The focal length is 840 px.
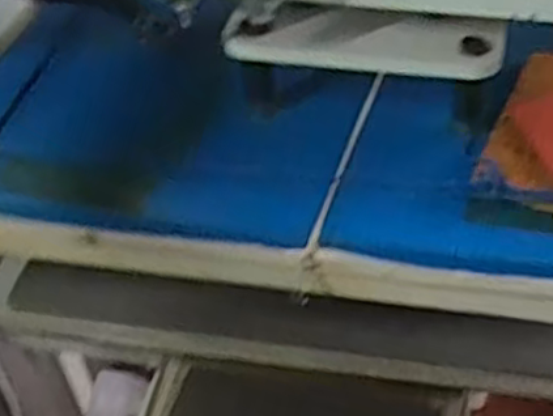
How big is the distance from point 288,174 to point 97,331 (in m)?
0.233

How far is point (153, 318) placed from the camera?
66.3 centimetres

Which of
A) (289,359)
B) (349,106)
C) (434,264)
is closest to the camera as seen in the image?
(434,264)

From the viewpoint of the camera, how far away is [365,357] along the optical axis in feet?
2.076

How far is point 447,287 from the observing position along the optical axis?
53.0cm

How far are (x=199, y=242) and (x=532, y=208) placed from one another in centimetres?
21.8

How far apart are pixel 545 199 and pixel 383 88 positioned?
0.431 ft

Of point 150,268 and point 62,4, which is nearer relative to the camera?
point 150,268

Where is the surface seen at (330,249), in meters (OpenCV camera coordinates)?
(0.034, 0.026, 0.530)

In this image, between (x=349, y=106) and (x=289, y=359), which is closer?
(x=349, y=106)

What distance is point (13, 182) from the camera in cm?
58.7

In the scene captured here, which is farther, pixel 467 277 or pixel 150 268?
pixel 150 268

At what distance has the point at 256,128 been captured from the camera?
1.990ft

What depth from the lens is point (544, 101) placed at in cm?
59.0

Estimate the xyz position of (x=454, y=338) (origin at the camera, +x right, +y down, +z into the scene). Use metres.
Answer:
(0.132, 0.096, 0.606)

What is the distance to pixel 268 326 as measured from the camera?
640 mm

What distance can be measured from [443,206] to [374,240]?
52 millimetres

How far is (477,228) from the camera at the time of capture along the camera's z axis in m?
0.527

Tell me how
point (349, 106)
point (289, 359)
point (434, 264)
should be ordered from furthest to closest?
point (289, 359), point (349, 106), point (434, 264)

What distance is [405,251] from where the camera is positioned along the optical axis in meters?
0.522

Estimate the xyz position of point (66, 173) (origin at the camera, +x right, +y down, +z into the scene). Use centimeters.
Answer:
(-14.2, -2.2, 59.4)

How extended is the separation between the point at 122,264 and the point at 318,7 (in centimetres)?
21.8

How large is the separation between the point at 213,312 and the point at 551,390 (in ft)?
0.861
